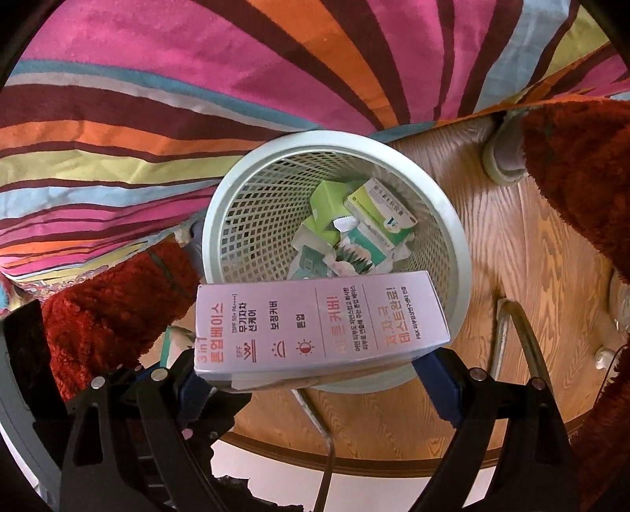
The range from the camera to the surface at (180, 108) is 7.4 cm.
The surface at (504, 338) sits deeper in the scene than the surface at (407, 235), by 5.2 cm.
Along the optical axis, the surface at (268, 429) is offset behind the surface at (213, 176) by 57.8 cm.
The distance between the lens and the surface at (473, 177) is 30.1 cm.
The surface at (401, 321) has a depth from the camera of 7.5 cm.
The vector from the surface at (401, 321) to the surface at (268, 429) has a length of 95.9 cm.
